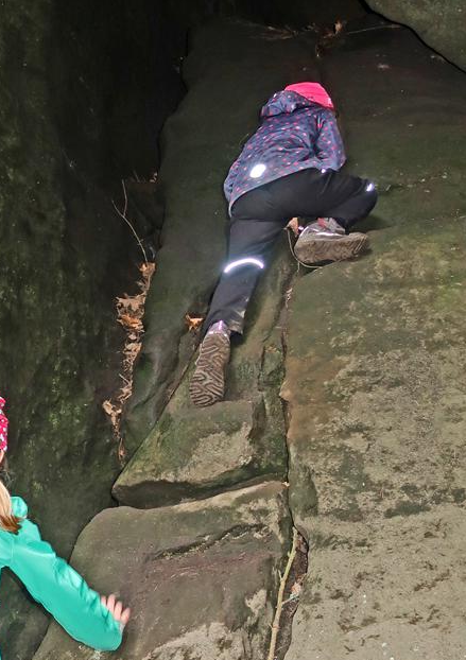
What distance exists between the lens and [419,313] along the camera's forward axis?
17.8 ft

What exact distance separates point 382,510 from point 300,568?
0.42 meters

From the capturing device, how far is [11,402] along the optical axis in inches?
201

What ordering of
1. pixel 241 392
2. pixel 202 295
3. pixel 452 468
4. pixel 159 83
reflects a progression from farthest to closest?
pixel 159 83
pixel 202 295
pixel 241 392
pixel 452 468

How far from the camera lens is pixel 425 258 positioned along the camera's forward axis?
18.9 feet

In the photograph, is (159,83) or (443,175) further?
(159,83)

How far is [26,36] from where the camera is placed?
614 centimetres

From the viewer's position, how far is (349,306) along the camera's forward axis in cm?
560

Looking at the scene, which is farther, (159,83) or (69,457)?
(159,83)

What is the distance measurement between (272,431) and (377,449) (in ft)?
1.84

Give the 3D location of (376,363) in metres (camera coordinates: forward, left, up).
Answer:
(5.22, -0.68, -0.17)

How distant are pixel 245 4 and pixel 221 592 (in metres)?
6.65

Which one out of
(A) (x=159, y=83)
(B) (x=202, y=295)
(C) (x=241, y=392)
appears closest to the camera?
(C) (x=241, y=392)

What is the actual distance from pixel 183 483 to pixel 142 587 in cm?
63

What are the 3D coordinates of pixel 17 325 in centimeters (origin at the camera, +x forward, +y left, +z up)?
(528, 107, 2)

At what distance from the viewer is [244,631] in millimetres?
4194

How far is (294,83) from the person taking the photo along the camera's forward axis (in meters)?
7.89

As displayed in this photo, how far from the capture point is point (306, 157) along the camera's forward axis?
20.8ft

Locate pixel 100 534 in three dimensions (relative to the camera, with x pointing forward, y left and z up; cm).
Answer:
(495, 62, -96)

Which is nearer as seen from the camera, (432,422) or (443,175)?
(432,422)

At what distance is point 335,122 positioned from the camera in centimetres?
670

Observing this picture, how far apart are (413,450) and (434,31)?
3471 millimetres

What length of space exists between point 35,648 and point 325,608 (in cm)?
148
